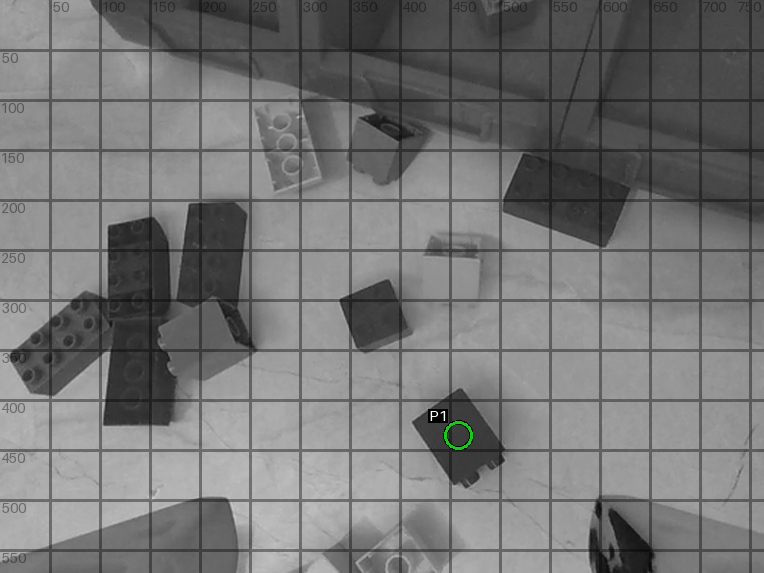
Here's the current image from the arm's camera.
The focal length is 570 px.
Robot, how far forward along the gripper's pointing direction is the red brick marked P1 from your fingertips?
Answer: Along the gripper's pointing direction, the red brick marked P1 lies ahead of the fingertips by 6.4 in.
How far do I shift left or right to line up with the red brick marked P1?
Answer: The left/right displacement of the red brick marked P1 relative to the tool tip is 1.0 in to the right.
